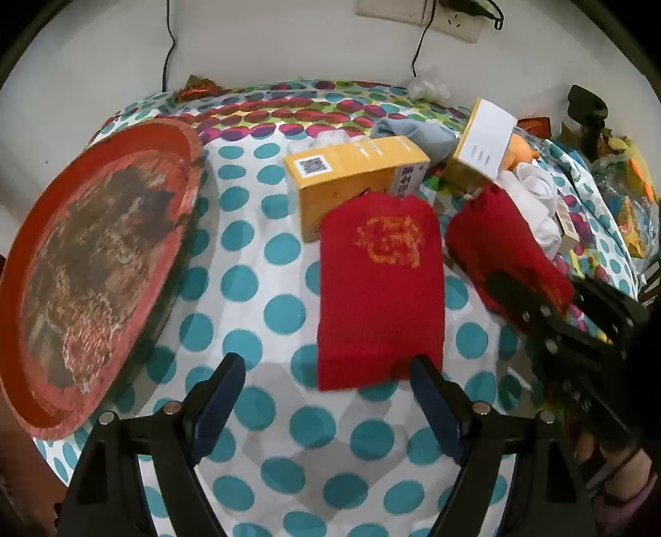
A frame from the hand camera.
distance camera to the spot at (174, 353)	0.129 meters
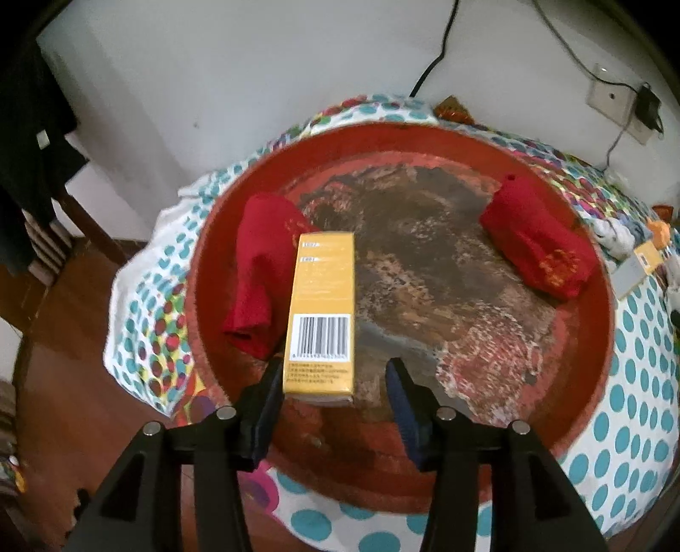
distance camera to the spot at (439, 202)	0.213 meters
